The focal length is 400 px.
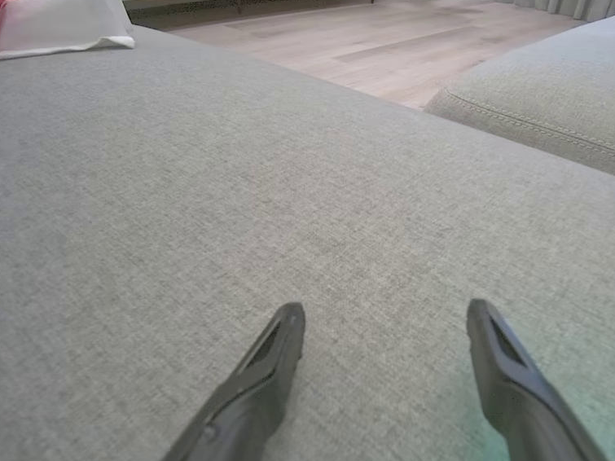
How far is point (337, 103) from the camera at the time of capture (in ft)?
0.864

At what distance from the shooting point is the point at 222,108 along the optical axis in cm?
25.2

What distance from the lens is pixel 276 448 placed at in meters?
0.087

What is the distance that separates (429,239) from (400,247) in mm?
13

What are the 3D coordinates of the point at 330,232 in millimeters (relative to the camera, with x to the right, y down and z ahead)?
(8, 1, 149)

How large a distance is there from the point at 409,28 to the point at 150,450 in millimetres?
2561

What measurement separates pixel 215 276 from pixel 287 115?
139mm

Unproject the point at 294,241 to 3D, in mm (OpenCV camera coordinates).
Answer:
(-4, 4, 145)

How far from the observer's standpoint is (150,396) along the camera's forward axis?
101 millimetres

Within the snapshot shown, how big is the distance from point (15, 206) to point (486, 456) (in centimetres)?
18.5

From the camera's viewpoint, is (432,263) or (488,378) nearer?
(488,378)

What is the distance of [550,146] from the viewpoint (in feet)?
1.209

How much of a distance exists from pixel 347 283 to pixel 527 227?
3.20 inches

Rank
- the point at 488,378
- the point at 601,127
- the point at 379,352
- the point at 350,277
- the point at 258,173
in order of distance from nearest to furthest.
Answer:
the point at 488,378
the point at 379,352
the point at 350,277
the point at 258,173
the point at 601,127

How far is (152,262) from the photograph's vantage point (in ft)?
0.459

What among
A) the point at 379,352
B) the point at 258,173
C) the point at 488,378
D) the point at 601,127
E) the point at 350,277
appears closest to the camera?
the point at 488,378

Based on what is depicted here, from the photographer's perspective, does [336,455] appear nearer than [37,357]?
Yes

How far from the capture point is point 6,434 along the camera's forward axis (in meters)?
0.097

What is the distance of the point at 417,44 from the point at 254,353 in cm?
220.9

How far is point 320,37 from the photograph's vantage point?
2099 mm

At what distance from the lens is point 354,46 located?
196.5 cm

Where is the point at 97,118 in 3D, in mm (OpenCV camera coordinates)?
(-109, -58, 241)

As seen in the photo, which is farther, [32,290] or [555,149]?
[555,149]
